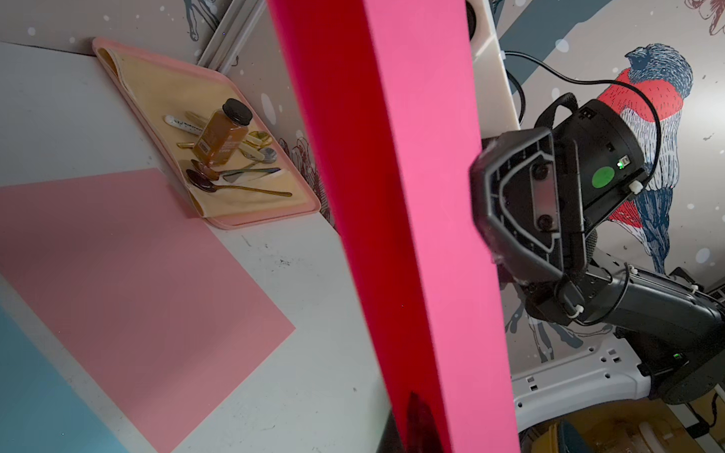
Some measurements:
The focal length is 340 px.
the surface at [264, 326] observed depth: 47.8 centimetres
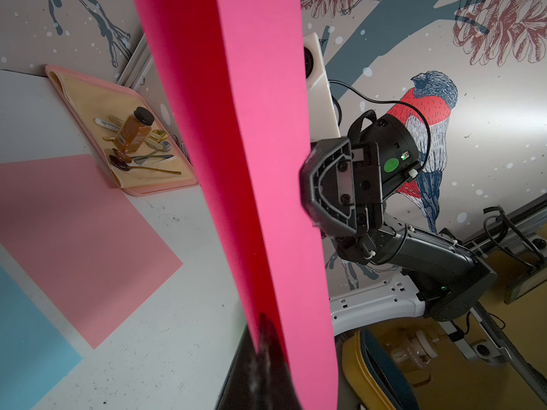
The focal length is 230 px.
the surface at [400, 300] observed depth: 42.0 centimetres
